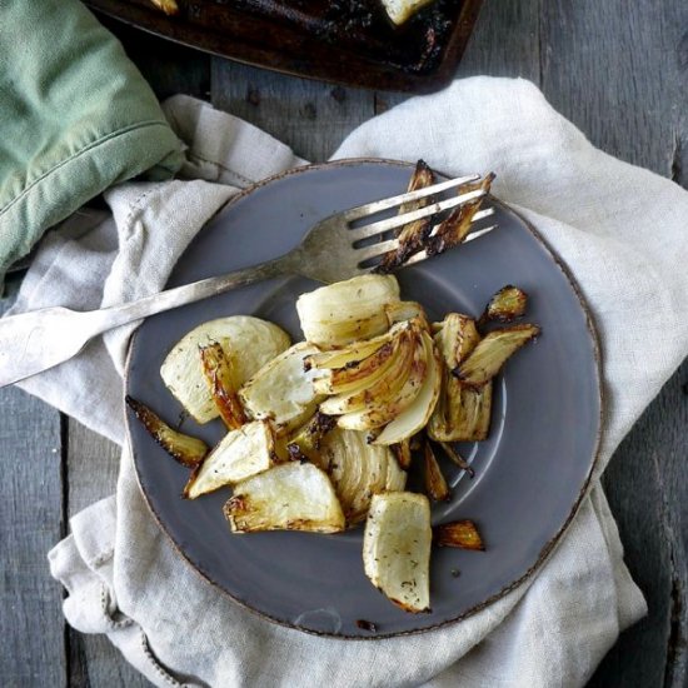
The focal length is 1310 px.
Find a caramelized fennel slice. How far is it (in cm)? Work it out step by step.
Location: (235, 347)
Edges: (170, 390), (273, 324)
Size in pixels = √((273 - 170)² + (390 - 324)²) = 122 px
Real size ≈ 5.1 cm
Distance from the camera = focal length × real size / size in pixels = 1310 × 5.1 / 122 = 54.8 cm
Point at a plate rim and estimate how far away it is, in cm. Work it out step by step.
Location: (547, 544)
Edges: (299, 631), (505, 203)
Size in pixels = √((505 - 299)² + (631 - 203)²) = 475 px
Real size ≈ 20.1 cm
Distance from the camera = focal length × real size / size in pixels = 1310 × 20.1 / 475 = 55.4 cm
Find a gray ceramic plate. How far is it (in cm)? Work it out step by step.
Location: (503, 464)
Edges: (135, 337), (586, 475)
Size in pixels = √((586 - 135)² + (475 - 337)²) = 472 px
Real size ≈ 20.1 cm
Distance from the camera = focal length × real size / size in pixels = 1310 × 20.1 / 472 = 55.8 cm
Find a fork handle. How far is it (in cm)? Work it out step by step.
Location: (189, 294)
Edges: (91, 334), (292, 262)
Size in pixels = √((292 - 91)² + (334 - 262)²) = 214 px
Real size ≈ 9.0 cm
Distance from the camera = focal length × real size / size in pixels = 1310 × 9.0 / 214 = 55.1 cm
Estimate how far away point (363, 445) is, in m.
0.548
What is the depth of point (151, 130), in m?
0.565
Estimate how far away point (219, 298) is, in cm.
55.8
